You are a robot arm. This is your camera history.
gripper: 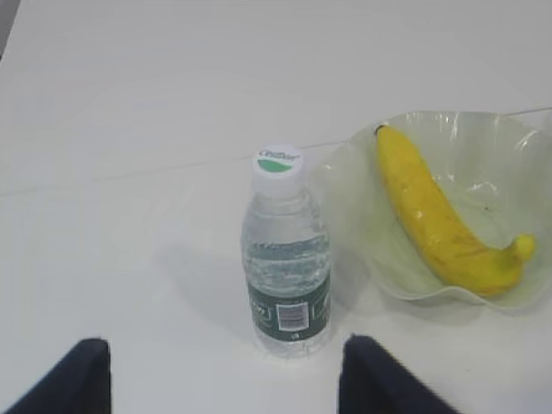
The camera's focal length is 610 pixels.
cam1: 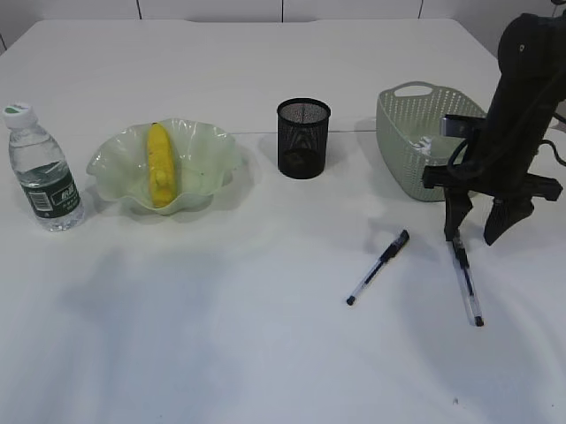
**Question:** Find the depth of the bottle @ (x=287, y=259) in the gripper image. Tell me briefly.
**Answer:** Maybe 14.9 in.

